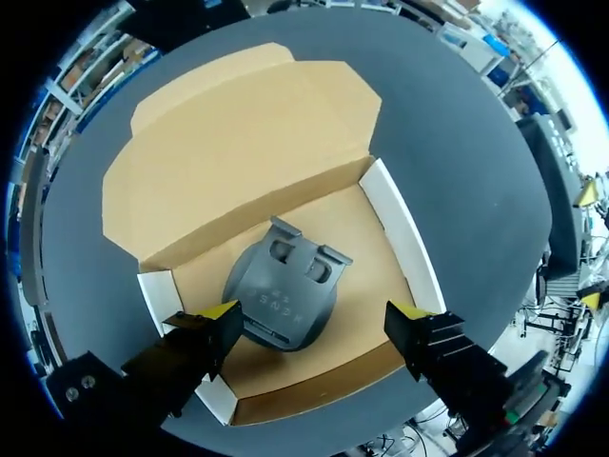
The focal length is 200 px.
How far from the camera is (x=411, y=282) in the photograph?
0.508 ft

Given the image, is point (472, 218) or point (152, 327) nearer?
point (152, 327)

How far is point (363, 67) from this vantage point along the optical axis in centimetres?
19.2

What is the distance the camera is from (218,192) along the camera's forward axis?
0.12 metres

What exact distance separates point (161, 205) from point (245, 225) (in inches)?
2.79

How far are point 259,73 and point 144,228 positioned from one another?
0.17 m

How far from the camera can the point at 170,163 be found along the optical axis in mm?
122

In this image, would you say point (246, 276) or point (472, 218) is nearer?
point (246, 276)

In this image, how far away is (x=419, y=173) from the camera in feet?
0.57

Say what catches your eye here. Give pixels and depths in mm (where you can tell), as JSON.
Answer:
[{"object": "box", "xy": [400, 224], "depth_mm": 144}, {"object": "phone stand", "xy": [286, 296]}]

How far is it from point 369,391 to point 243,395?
121 mm

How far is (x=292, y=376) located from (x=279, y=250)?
111mm

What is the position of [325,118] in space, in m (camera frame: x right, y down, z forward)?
(0.010, -0.091, 0.136)

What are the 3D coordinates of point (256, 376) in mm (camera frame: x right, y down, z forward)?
(-50, 125, 140)

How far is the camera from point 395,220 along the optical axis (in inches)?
5.78

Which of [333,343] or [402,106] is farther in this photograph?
[402,106]

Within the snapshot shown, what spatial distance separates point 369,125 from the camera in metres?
0.14

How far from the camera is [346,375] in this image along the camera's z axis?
0.421ft
